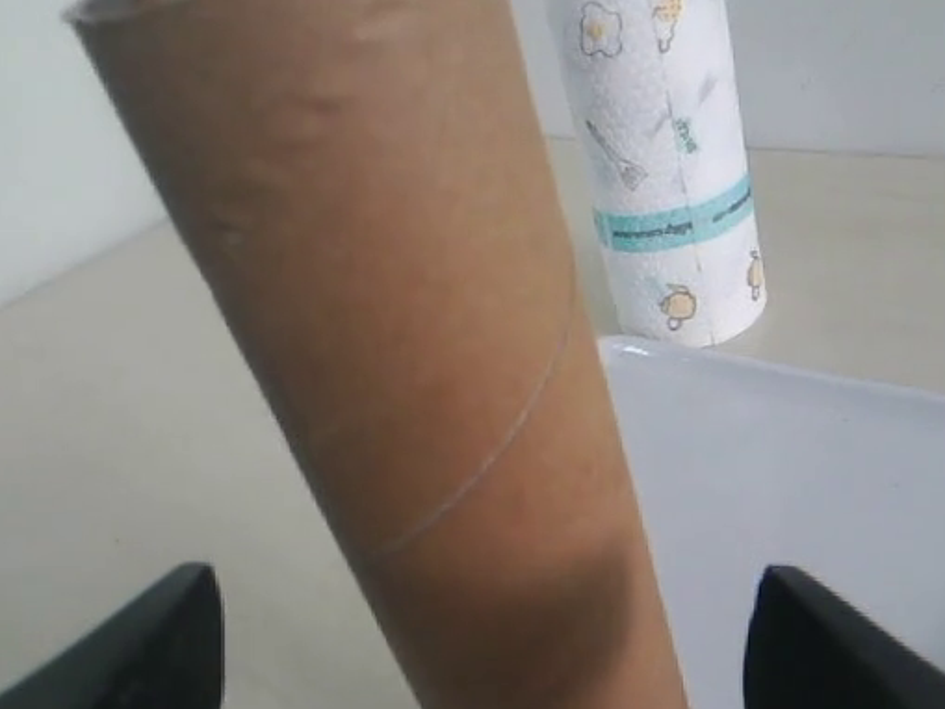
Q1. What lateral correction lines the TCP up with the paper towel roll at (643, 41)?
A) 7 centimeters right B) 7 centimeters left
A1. A)

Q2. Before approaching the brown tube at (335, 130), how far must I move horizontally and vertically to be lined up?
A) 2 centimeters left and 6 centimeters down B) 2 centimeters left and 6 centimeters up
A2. B)

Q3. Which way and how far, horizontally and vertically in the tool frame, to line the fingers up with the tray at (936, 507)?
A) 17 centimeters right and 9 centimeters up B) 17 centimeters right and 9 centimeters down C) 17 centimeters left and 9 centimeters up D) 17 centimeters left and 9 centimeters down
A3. B)

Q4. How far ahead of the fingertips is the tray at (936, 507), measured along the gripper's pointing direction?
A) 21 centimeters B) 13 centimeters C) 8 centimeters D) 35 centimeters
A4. A)

